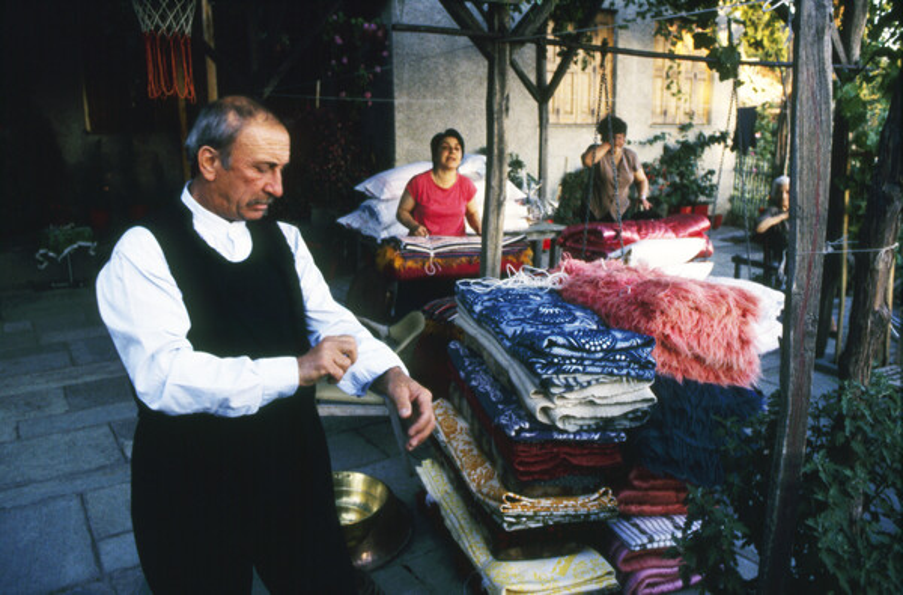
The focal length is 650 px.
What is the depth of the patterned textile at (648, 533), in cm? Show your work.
Opposite edges: (608, 526), (701, 523)
True span ≈ 35.2 cm
Apparent span = sqrt((701 - 608)^2 + (526 - 523)^2) = 93 px
Depth = focal length * true span / apparent span = 650 * 35.2 / 93 = 246.0 cm
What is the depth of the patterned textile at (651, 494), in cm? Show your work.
Opposite edges: (615, 491), (688, 491)
True span ≈ 27.8 cm
Apparent span = 688 - 615 = 73 px
Depth = focal length * true span / apparent span = 650 * 27.8 / 73 = 247.5 cm
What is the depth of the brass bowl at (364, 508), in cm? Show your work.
Opposite edges: (354, 471), (354, 547)
True span ≈ 35.8 cm
Apparent span = 547 - 471 = 76 px
Depth = focal length * true span / apparent span = 650 * 35.8 / 76 = 306.2 cm
